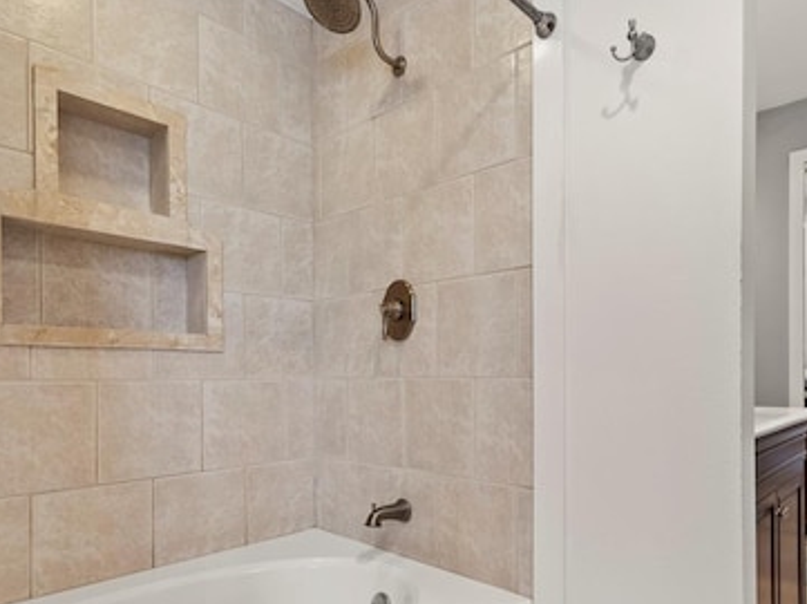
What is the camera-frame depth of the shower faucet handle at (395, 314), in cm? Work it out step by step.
Opposite edges: (397, 279), (398, 342)
Physical size across the view: about 19.7 cm
Size in pixels = sqrt((398 - 397)^2 + (342 - 279)^2) = 63 px
Focal length: about 560 px
Distance from the camera = focal length * physical size / size in pixels = 560 * 19.7 / 63 = 175.1 cm
